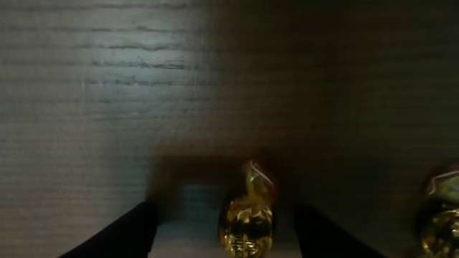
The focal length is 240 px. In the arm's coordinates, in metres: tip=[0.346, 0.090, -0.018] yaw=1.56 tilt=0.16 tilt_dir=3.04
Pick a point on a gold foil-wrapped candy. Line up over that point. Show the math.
Gold foil-wrapped candy: pixel (246, 216)
Where the gripper would land: (228, 203)
Offset right in the picture ≈ 0.006 m
Offset up in the picture ≈ 0.009 m (as if seen from straight overhead; perspective puts the point's pixel below the landing spot)
Picture right, in the arm's axes = (cos(yaw), sin(yaw)) = (cos(1.56), sin(1.56)) = (0.011, 1.000)
Picture up, in the arm's axes = (-sin(yaw), cos(yaw)) = (-1.000, 0.011)
Move = offset right × picture right + offset up × picture up = 0.006 × (0.011, 1.000) + 0.009 × (-1.000, 0.011) = (-0.009, 0.006) m
Target = tip + move = (0.346, 0.090) + (-0.009, 0.006) = (0.337, 0.096) m
Length of the move = √((-0.009)² + 0.006²) = 0.011 m
Lined up before moving (within 0.02 m)? 0.011 < 0.02, so yes
